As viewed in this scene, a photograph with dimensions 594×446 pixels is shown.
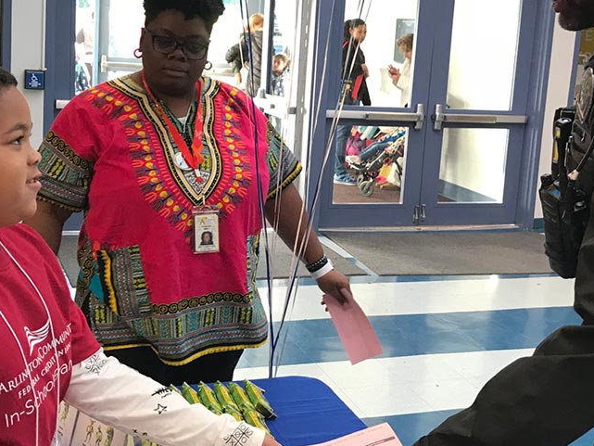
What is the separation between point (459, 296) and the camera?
198 inches

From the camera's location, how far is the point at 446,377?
12.3 ft

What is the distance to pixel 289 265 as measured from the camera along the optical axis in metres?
5.43

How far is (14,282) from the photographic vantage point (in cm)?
123

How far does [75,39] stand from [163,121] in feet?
12.1

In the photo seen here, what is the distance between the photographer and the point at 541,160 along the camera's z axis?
6854 mm

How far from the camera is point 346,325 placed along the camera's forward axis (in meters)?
2.09

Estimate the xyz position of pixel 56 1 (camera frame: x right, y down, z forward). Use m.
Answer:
(-1.61, -1.48, 5.21)

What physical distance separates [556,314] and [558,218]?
12.2 ft

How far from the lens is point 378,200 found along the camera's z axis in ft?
21.6

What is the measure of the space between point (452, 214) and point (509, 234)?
0.51 metres

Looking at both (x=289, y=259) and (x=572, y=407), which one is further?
(x=289, y=259)

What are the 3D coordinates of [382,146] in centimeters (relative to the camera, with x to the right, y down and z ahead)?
(70, -64, 647)

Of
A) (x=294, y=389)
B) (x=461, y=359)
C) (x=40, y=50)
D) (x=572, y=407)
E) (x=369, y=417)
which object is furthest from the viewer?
(x=40, y=50)

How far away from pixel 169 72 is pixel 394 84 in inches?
181

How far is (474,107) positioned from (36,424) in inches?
234

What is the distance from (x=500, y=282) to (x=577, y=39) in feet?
8.43

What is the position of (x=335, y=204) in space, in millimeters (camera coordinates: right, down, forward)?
(315, -151, 6372)

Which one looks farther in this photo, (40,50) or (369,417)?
(40,50)

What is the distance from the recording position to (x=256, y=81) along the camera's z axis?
22.3 ft

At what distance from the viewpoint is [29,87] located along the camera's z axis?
515cm

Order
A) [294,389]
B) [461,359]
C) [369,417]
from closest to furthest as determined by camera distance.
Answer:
[294,389] → [369,417] → [461,359]
